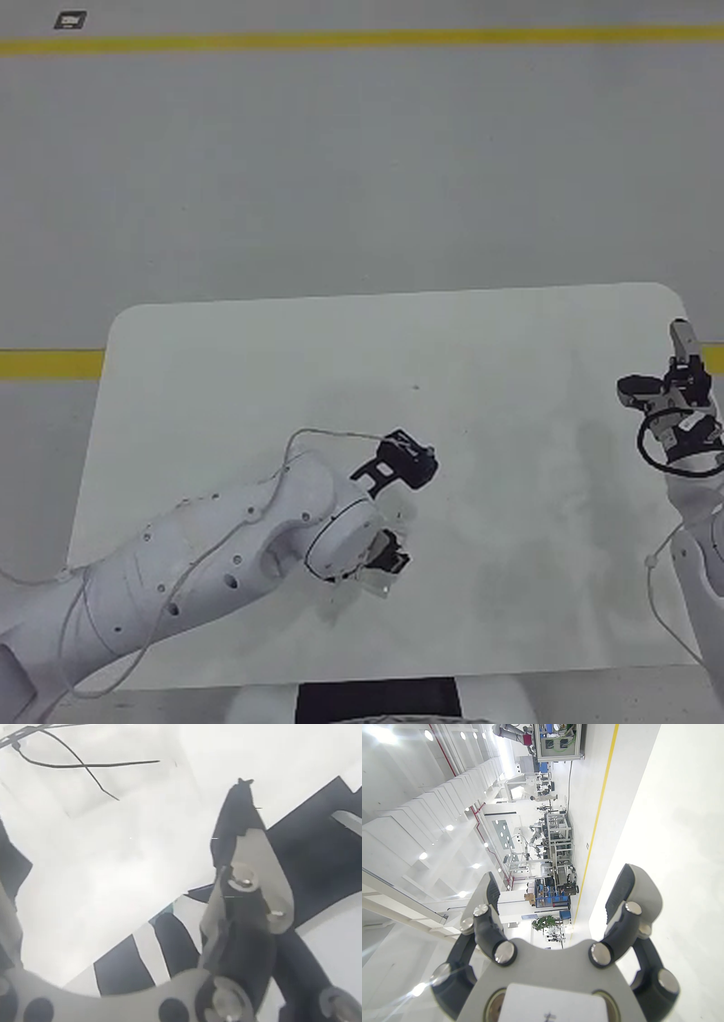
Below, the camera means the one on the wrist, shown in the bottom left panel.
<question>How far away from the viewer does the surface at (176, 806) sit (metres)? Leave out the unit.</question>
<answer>0.233</answer>
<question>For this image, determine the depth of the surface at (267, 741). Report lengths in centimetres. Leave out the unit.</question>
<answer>21.5</answer>
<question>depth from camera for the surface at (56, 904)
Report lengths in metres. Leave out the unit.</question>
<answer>0.274</answer>
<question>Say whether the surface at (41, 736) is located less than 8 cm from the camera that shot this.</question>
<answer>no</answer>
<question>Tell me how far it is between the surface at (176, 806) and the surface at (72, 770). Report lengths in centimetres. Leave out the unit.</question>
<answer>8.2</answer>
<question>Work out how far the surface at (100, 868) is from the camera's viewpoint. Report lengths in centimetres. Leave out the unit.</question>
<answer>25.8</answer>
